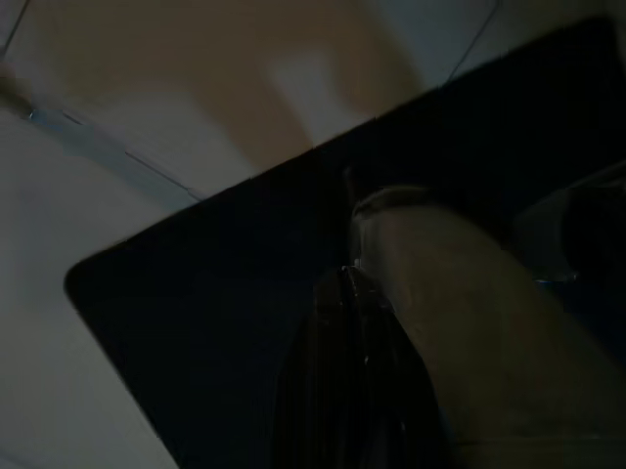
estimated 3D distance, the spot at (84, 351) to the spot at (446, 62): 72.4 centimetres
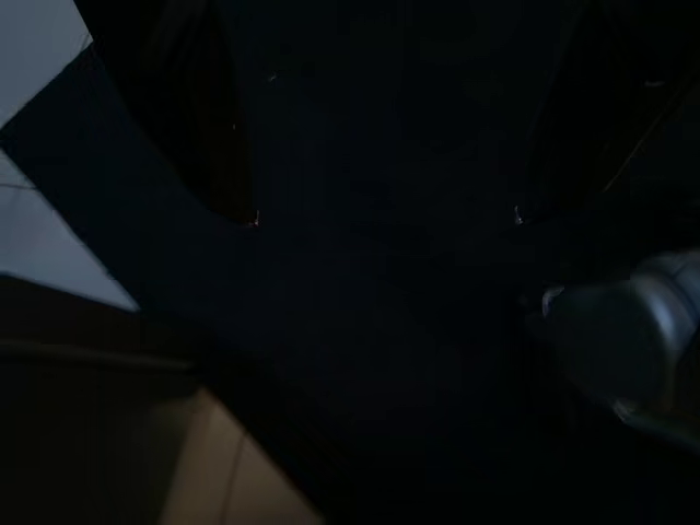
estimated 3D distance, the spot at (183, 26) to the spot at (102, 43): 1.2 centimetres
